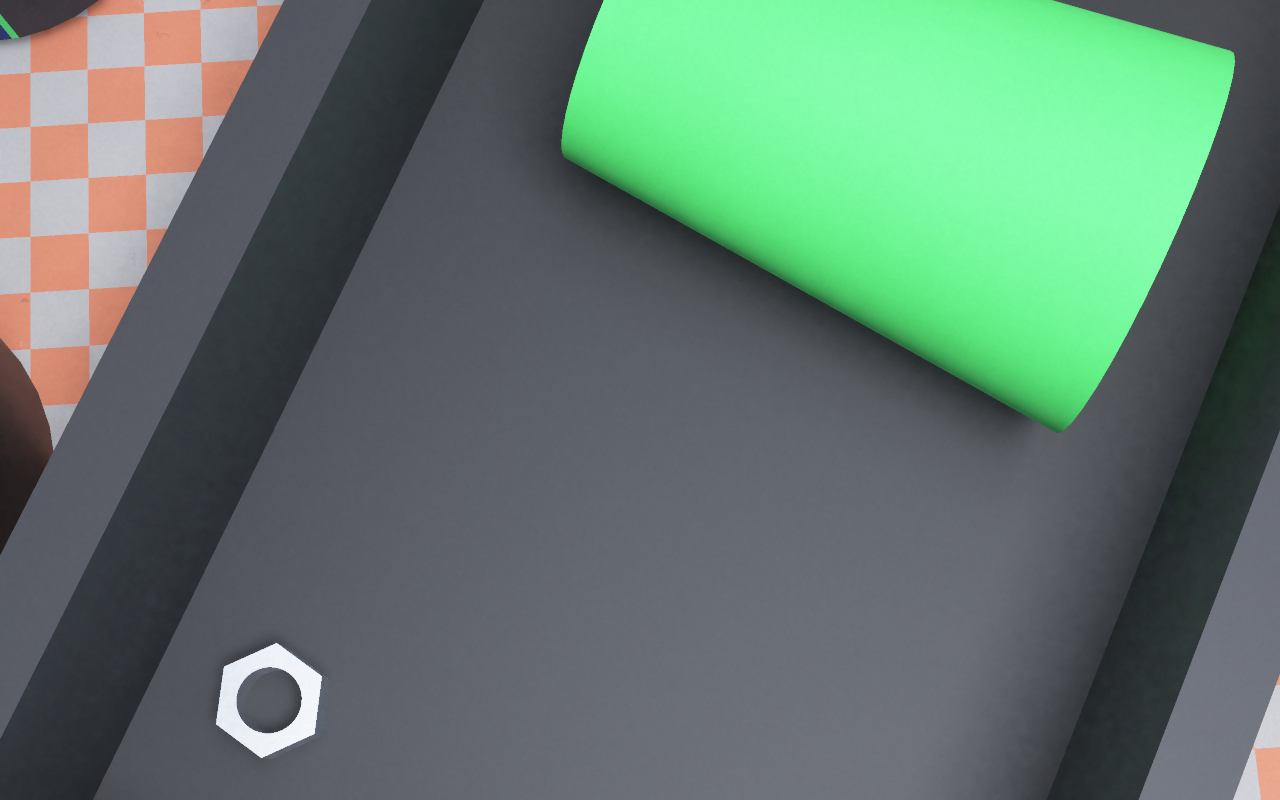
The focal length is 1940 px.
- What's the depth to the nut at (240, 688) (inches)? Answer in a sentence.
- It's 14.9 inches away.
- What's the distance to the cup at (918, 164) from the camera position (inches)? Answer in a sentence.
- It's roughly 13.2 inches from the lens.
- how far between the nut at (240, 688) and the cup at (918, 164)
Give it in inches. Answer in a sentence.
- That's roughly 6.5 inches.
- Give the depth of the spot at (85, 789) relative to the camera. Give it in inches. Answer in a sentence.
- The spot at (85, 789) sits about 14.7 inches away.
